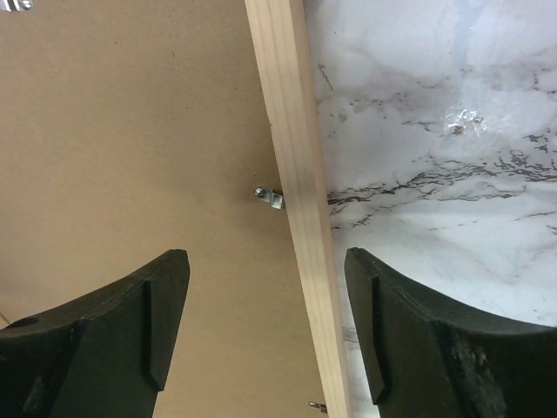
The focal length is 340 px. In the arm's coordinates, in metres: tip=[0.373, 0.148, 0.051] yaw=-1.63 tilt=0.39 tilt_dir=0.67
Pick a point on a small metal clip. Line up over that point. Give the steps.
Small metal clip: at (264, 193)
Going straight down, the gripper lands at: (286, 214)
Offset right in the image ≈ -0.011 m
Offset up in the image ≈ 0.011 m
Image right, in the arm's axes = (cos(yaw), sin(yaw)) = (cos(-1.63), sin(-1.63)) = (-0.059, -0.998)
Image up, in the arm's axes = (-sin(yaw), cos(yaw)) = (0.998, -0.059)
Move = offset right × image right + offset up × image up = -0.011 × (-0.059, -0.998) + 0.011 × (0.998, -0.059) = (0.012, 0.010) m
New position = tip + move = (0.373, 0.148) + (0.012, 0.010) = (0.385, 0.158) m
Length of the move = √(0.012² + 0.010²) = 0.016 m
Lined up to begin with (within 0.02 m)? 0.016 < 0.02, so yes
